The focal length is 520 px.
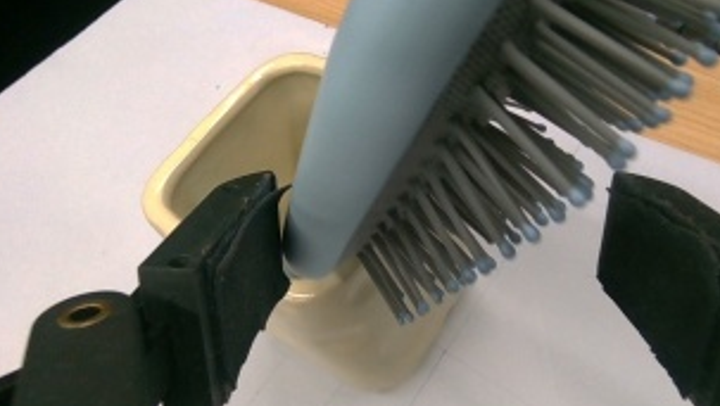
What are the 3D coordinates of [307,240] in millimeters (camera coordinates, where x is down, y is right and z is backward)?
(6, -8, -86)

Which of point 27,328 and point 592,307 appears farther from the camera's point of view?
point 27,328

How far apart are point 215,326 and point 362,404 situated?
0.16 m

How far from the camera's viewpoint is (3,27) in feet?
3.07

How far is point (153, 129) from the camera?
1.151ft

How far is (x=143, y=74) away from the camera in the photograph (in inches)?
15.21

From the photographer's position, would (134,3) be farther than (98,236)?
Yes

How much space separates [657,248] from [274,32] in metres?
0.35

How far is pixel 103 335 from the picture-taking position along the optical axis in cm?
6.5

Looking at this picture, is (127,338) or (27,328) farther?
(27,328)

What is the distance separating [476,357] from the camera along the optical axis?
21.9 centimetres

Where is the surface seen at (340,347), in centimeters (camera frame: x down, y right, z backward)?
(4.6, -0.6, -16.4)

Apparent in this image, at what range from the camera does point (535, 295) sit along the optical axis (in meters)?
0.23

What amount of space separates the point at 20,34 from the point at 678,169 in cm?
108.5

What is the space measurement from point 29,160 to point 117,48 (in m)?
0.11

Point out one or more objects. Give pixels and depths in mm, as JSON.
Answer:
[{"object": "cup", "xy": [219, 148], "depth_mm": 183}, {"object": "brush", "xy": [421, 41], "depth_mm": 45}]

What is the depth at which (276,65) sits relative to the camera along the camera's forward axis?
0.19m

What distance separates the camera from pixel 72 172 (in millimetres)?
345
